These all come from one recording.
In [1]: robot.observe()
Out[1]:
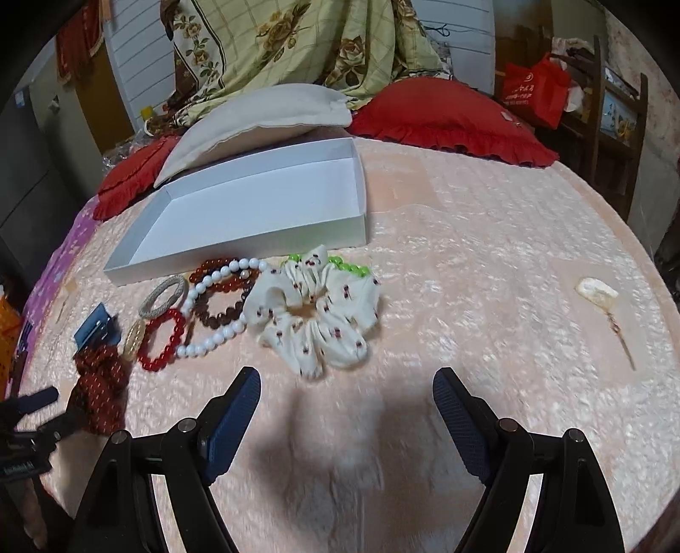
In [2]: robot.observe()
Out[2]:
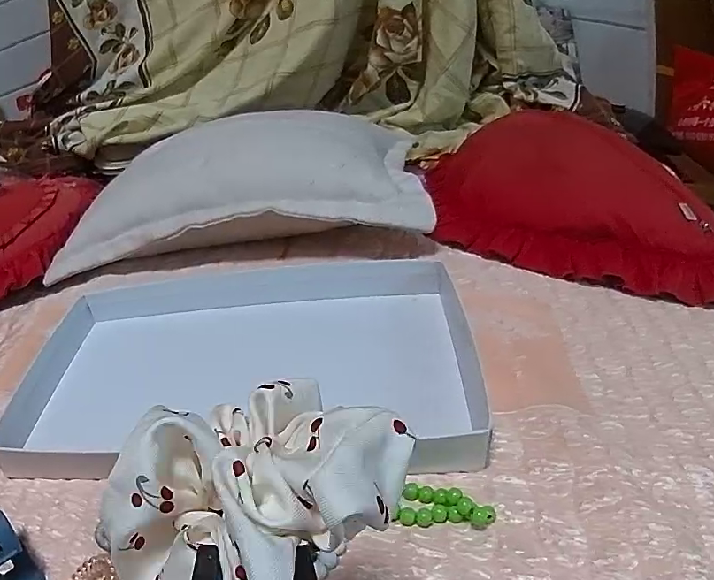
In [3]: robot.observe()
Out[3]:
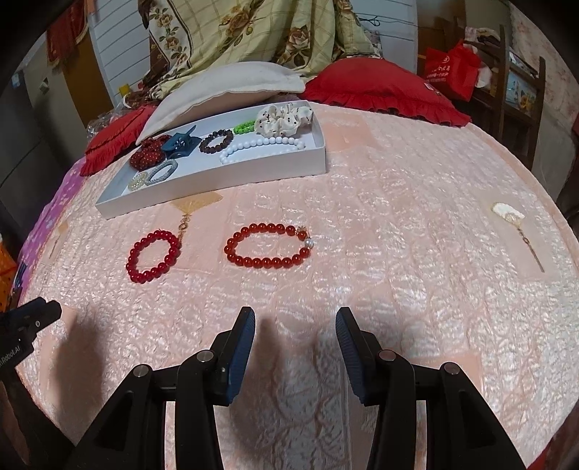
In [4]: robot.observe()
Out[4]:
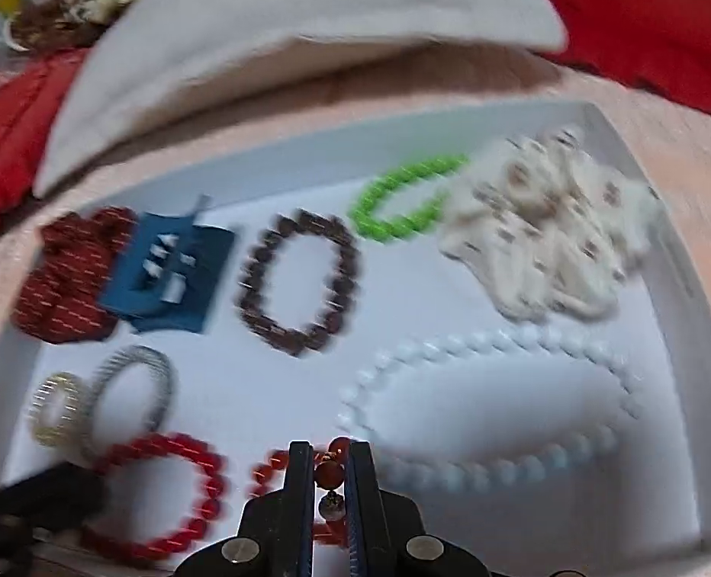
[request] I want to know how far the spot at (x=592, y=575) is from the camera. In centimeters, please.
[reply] 11.7cm.
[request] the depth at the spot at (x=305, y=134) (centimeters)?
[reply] 23.6cm.
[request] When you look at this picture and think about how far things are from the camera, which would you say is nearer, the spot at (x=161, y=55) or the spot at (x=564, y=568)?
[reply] The spot at (x=564, y=568).
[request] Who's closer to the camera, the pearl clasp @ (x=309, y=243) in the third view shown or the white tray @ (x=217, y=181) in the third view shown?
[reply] The pearl clasp.
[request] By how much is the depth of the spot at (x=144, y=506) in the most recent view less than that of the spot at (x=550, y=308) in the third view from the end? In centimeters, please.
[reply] 29.2cm.
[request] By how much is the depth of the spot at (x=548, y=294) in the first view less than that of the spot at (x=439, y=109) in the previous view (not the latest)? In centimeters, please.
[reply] 13.6cm.
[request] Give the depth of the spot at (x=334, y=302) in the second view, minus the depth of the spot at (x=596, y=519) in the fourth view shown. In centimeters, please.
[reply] 35.1cm.
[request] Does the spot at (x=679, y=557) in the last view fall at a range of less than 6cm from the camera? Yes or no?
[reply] No.
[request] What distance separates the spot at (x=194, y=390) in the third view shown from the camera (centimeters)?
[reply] 5.8cm.
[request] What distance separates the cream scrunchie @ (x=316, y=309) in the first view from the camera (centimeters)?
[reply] 15.6cm.
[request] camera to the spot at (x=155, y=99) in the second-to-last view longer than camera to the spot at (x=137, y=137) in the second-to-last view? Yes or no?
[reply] Yes.
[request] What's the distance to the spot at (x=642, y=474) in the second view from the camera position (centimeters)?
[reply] 30.0cm.
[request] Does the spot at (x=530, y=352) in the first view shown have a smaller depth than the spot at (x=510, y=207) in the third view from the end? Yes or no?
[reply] Yes.
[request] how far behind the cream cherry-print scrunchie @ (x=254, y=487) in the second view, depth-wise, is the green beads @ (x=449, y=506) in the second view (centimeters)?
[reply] 17.3cm.
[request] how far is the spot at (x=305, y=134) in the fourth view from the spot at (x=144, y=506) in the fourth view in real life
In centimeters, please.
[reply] 19.5cm.
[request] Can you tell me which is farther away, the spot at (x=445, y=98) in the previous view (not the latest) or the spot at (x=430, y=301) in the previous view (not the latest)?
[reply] The spot at (x=445, y=98) in the previous view (not the latest).
